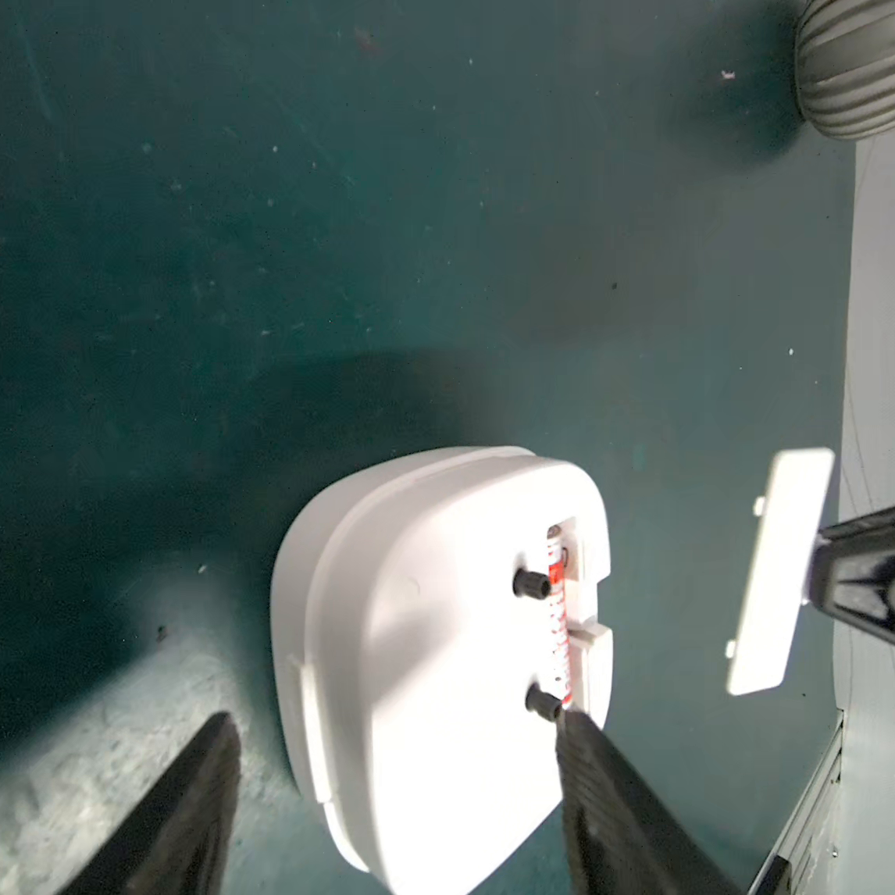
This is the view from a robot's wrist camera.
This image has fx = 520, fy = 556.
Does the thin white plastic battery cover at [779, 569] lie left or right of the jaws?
right
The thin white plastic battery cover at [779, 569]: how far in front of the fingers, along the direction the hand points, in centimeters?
approximately 3.7 centimeters
